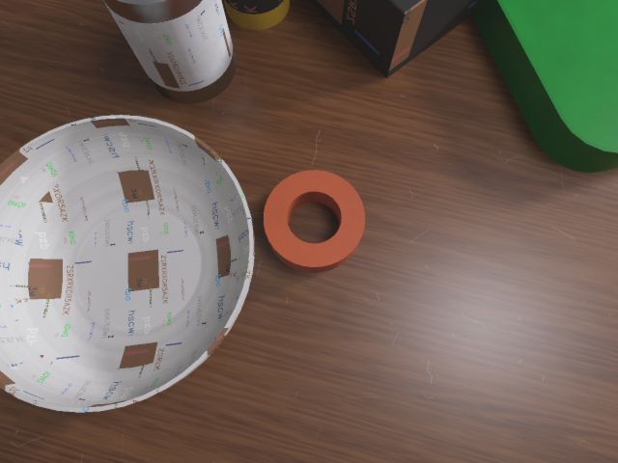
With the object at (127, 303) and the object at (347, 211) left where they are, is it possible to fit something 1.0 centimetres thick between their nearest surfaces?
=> yes
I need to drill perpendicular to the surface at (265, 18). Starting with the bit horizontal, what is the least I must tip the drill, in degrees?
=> 0°
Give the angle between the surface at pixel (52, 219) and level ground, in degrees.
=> 38°
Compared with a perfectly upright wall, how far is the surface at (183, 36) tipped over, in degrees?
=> 0°
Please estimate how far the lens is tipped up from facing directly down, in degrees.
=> 15°
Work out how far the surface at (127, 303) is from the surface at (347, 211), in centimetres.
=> 13.9 centimetres
